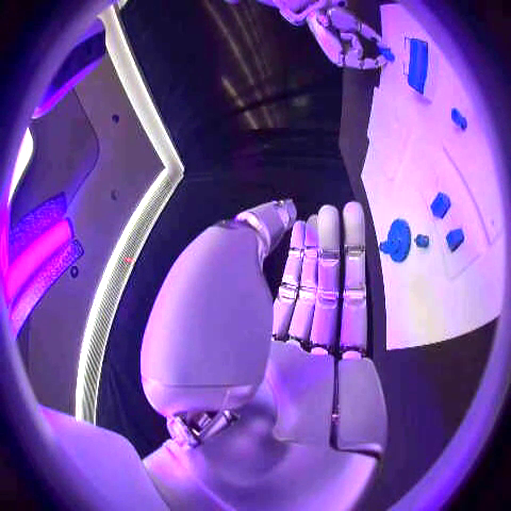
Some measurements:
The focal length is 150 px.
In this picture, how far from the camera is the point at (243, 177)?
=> 1.030m
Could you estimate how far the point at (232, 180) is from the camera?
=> 1.061m
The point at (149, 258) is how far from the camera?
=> 1.043m
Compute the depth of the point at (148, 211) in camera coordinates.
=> 1.156m
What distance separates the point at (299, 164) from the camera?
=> 0.915m
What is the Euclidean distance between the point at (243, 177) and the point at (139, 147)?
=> 1.165m
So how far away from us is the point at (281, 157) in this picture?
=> 0.995m
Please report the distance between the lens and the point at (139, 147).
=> 1.017m
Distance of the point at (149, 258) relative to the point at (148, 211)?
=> 0.407m
